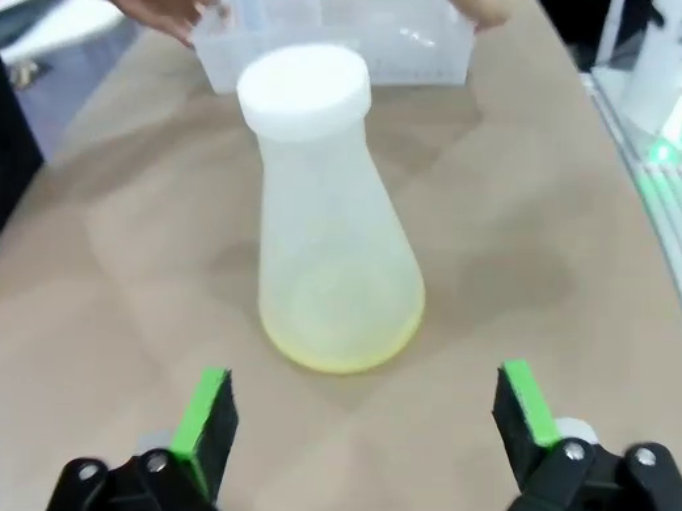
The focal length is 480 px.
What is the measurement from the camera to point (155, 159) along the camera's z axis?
0.43 meters

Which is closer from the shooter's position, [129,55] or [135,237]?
[135,237]

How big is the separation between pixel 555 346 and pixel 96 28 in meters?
0.89

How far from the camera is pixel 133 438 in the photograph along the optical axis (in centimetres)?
26.3

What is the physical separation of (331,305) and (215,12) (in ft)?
1.34

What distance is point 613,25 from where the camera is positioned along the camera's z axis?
1.42 metres

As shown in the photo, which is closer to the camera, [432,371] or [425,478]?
[425,478]

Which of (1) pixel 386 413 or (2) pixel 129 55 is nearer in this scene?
(1) pixel 386 413

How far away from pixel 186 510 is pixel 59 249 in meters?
0.36

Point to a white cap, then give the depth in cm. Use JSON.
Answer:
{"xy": [304, 87], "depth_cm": 17.2}

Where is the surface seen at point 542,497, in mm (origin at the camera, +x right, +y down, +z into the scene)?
(40, 49, 81)

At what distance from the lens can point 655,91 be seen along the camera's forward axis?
1.738ft

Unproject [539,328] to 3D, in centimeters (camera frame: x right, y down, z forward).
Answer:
(12.7, 4.7, 28.4)

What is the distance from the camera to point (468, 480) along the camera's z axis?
9.12 inches

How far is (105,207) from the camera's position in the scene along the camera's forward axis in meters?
0.40

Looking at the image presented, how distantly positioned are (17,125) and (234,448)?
447mm

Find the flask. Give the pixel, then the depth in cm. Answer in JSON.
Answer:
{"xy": [332, 237], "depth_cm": 21.1}

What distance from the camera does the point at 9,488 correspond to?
23.8 cm

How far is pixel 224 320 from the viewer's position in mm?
311
